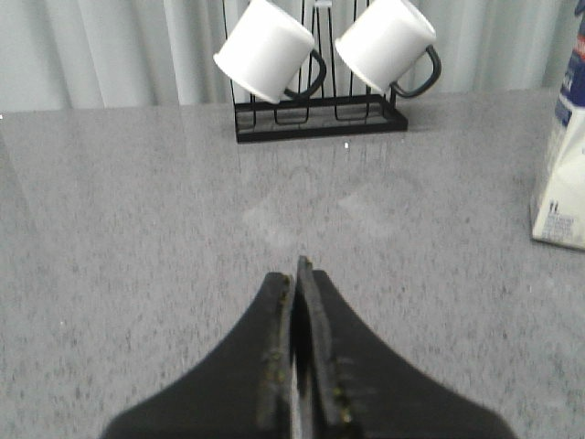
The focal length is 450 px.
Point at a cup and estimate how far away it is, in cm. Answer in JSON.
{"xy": [267, 48], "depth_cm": 49.0}
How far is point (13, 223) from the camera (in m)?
0.42
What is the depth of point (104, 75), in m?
0.71
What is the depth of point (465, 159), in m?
0.51
